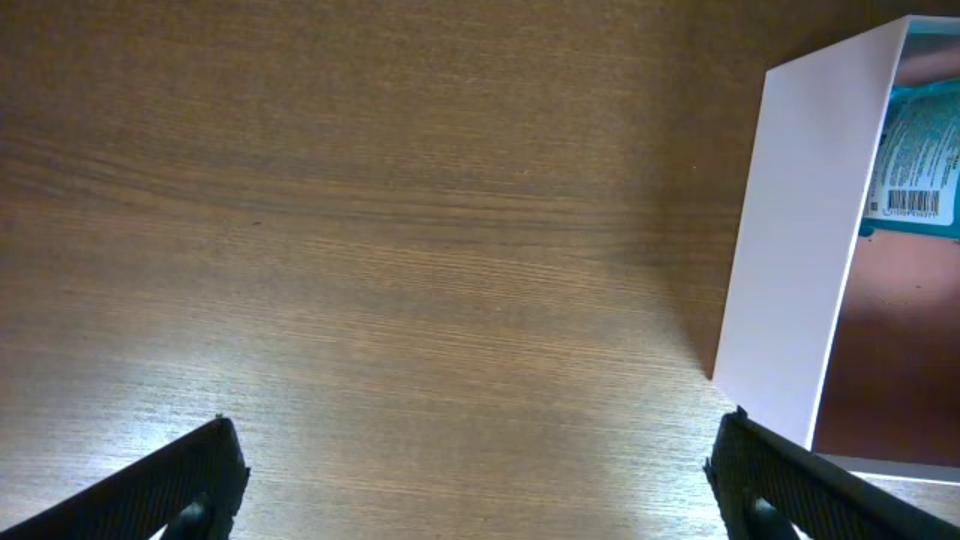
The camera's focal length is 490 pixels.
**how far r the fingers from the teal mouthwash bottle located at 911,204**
around 0.226 meters

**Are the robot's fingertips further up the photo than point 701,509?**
yes

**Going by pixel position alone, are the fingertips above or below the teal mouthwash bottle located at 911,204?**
below

